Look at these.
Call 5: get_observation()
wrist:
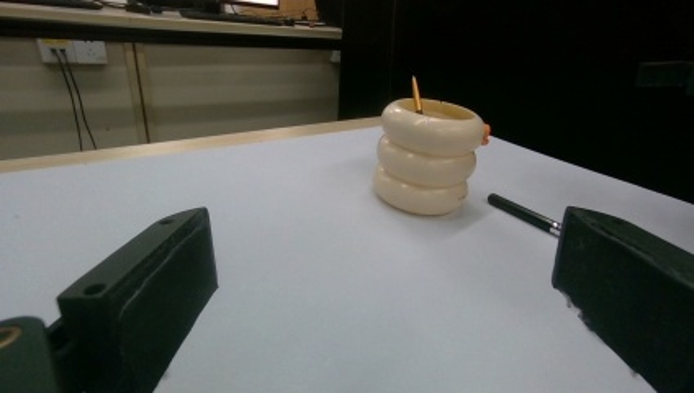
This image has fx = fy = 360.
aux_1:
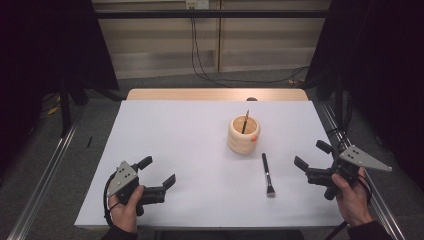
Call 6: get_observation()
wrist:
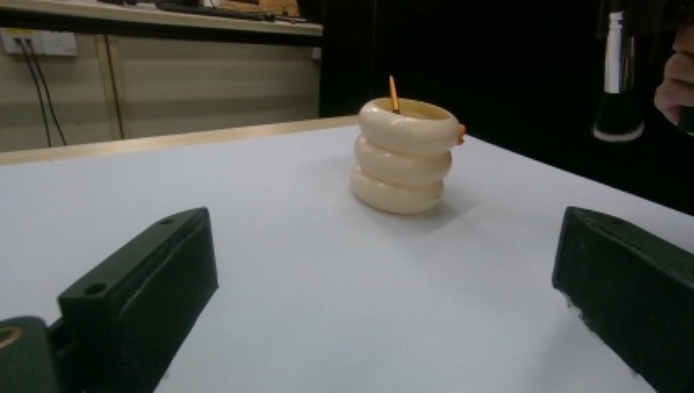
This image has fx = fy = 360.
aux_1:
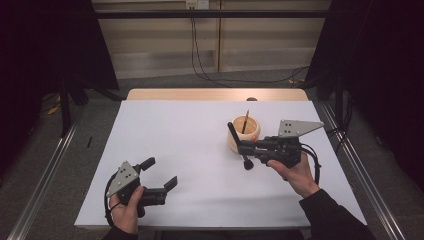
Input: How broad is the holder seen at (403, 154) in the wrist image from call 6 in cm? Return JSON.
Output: {"value_cm": 10}
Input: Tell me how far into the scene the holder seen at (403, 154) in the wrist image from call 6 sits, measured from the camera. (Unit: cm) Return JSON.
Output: {"value_cm": 33}
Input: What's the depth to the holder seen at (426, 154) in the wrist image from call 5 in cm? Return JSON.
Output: {"value_cm": 33}
